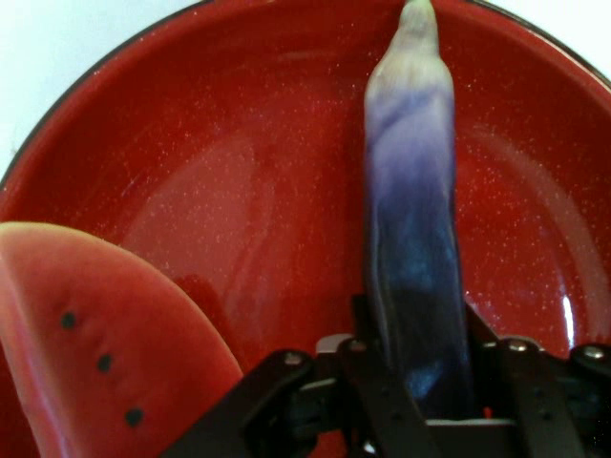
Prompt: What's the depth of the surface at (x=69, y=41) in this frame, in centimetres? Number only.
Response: 24.5

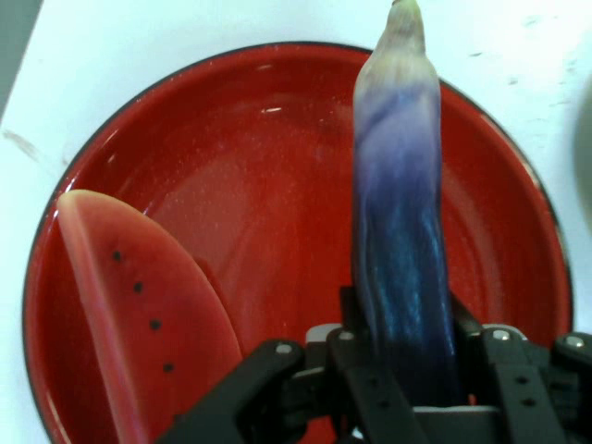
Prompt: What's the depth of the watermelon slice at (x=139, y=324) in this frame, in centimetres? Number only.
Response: 21.2

